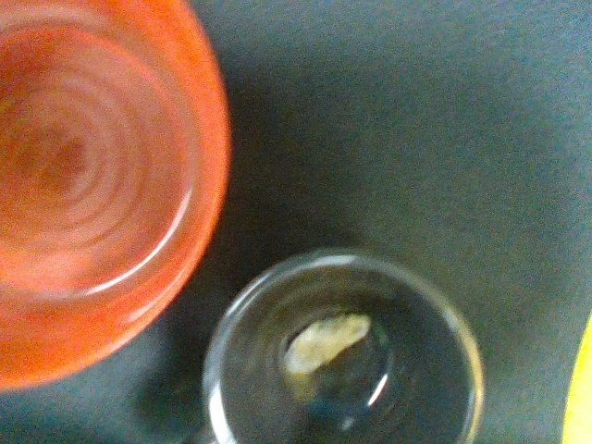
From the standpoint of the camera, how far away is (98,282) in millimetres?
175

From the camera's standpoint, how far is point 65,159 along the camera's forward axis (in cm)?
17.4

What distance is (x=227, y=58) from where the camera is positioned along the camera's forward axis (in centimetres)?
17.4

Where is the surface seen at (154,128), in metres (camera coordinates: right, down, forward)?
(-0.044, -0.029, 0.173)

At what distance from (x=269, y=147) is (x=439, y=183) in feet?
0.18

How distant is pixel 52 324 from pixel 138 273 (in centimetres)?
2.7

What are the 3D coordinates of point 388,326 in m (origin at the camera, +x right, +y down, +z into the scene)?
(0.026, 0.029, 0.158)

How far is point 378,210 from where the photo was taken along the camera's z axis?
17.5 cm

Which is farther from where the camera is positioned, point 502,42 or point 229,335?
point 502,42

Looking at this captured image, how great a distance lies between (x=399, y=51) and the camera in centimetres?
17.3

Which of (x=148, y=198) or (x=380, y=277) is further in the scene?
(x=148, y=198)

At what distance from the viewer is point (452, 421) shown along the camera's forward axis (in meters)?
0.14

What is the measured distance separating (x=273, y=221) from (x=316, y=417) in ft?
0.19

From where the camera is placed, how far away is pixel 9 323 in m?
0.16

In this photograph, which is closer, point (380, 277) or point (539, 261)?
point (380, 277)

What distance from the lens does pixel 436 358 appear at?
141mm

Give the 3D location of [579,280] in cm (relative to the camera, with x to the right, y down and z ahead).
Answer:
(8.7, 1.8, 17.4)

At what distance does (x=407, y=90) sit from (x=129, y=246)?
9.9 cm

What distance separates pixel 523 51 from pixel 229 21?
3.54 inches

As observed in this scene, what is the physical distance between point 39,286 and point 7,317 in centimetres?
1.3

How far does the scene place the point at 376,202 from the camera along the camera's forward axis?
175 millimetres
